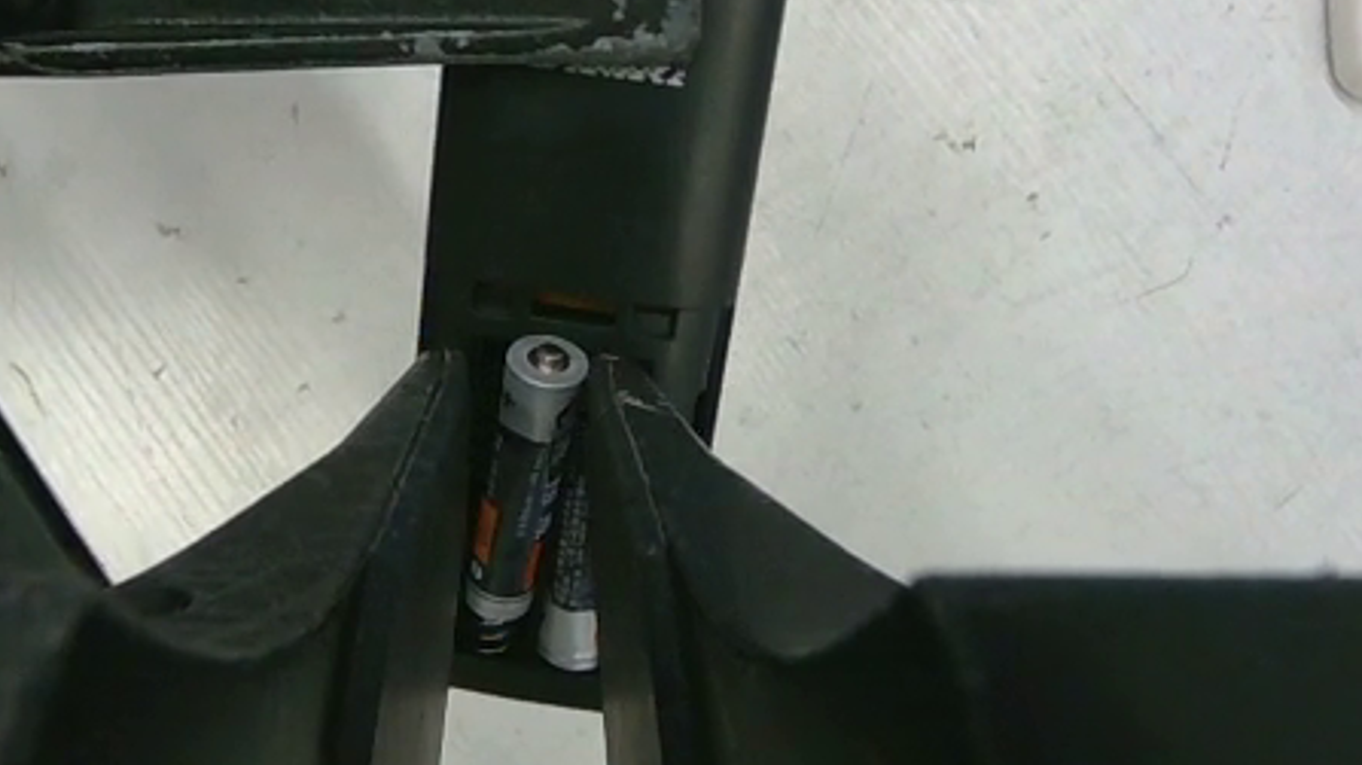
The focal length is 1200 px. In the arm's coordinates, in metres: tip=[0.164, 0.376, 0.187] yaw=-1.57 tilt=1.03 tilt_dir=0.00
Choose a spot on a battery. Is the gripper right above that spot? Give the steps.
Battery: at (546, 367)
Spot straight below the gripper: (522, 384)
Gap right in the picture: about 0.003 m
Gap up in the picture: about 0.002 m
Picture right, in the arm's axes = (cos(yaw), sin(yaw)) = (cos(-1.57), sin(-1.57)) = (0.001, -1.000)
Picture up, in the arm's axes = (-sin(yaw), cos(yaw)) = (1.000, 0.001)
Move = gap right * picture right + gap up * picture up = 0.003 * (0.001, -1.000) + 0.002 * (1.000, 0.001) = (0.002, -0.003) m
Goal = tip + move = (0.164, 0.376) + (0.002, -0.003) = (0.166, 0.373) m
Distance to move = sqrt(0.002^2 + (-0.003)^2) = 0.004 m
Lined up (within 0.02 m)? 0.004 < 0.02, so yes
